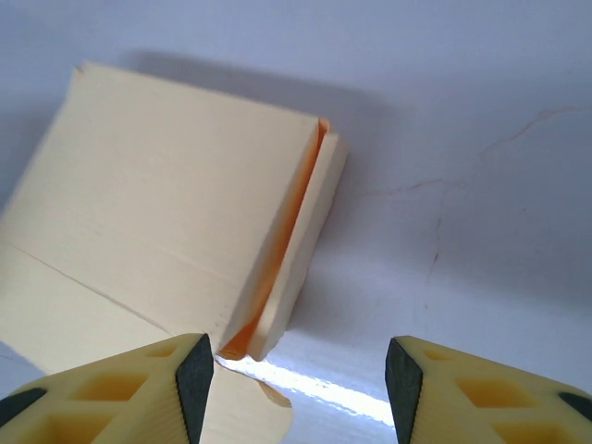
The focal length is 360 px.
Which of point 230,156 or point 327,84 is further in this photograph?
point 327,84

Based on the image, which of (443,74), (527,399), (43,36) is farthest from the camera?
(43,36)

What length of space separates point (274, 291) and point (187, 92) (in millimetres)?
100

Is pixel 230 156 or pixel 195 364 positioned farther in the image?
pixel 230 156

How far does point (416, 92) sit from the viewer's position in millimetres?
173

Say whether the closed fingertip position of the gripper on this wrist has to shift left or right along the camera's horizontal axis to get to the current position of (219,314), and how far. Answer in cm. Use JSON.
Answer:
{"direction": "left", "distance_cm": 3.0}

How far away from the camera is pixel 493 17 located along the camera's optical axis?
163 mm

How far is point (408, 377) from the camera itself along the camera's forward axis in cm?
7.8

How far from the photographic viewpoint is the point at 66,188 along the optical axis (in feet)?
0.571

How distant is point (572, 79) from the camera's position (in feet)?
0.497

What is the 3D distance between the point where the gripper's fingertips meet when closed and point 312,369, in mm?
102

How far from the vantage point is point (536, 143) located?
15.5cm

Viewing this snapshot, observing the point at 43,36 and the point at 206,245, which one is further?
the point at 43,36

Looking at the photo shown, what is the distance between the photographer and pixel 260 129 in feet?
0.500

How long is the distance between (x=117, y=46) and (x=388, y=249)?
0.220 metres

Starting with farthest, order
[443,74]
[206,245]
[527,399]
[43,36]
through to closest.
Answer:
[43,36], [443,74], [206,245], [527,399]

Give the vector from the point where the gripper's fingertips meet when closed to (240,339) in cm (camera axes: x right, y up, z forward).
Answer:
(-2.4, -1.5, 5.7)

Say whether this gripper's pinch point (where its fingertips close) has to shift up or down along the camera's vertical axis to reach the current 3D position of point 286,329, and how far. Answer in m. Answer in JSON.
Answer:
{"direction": "down", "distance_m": 0.023}

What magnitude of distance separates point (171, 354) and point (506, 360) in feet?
0.477

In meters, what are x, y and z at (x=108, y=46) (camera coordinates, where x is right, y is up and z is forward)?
(-0.126, 0.119, 0.245)

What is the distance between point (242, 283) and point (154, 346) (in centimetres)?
5.8

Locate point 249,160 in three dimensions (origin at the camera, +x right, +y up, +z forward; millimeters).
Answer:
(-19, 25, 150)

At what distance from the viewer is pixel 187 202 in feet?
0.503

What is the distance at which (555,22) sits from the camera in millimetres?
154

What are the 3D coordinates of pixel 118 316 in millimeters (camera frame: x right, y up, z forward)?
(-73, -39, 151)

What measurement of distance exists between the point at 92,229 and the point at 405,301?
14.8cm

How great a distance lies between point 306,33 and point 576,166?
0.468 ft
